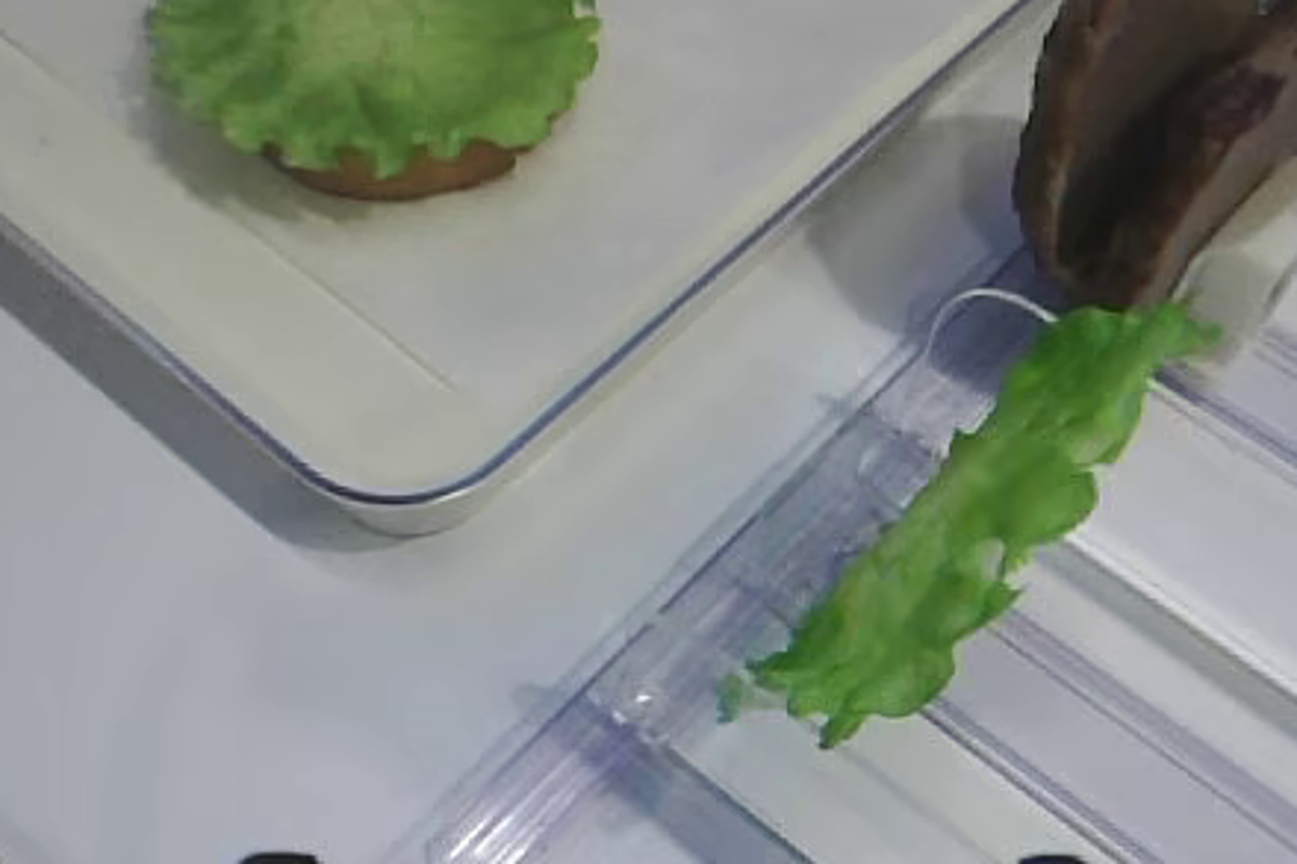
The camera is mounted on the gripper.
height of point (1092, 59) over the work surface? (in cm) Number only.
8.3
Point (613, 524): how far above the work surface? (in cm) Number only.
0.0
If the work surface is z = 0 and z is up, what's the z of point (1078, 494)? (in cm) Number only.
10.7
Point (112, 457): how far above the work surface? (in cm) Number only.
0.0
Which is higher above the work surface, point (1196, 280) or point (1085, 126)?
point (1085, 126)
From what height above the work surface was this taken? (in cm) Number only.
28.5
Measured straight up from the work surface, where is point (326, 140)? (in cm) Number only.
2.4
